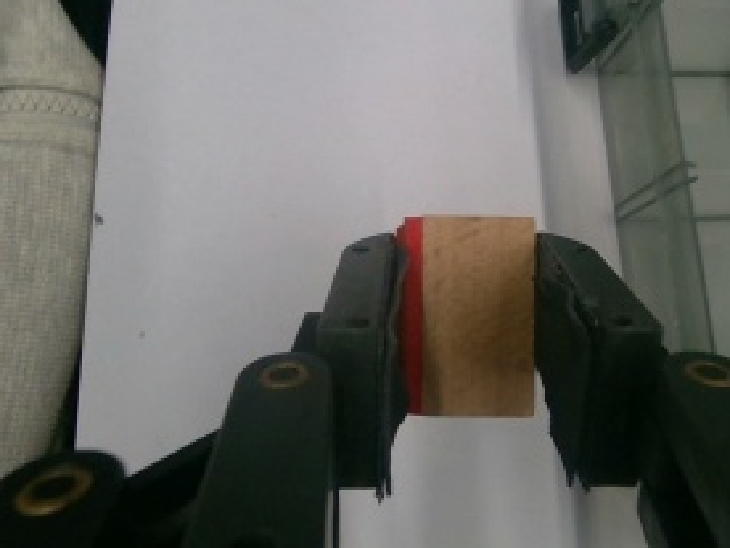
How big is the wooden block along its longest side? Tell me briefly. close to 1.2 in
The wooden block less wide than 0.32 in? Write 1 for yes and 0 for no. 0
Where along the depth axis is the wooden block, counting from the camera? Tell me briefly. Close to 3.4 in.
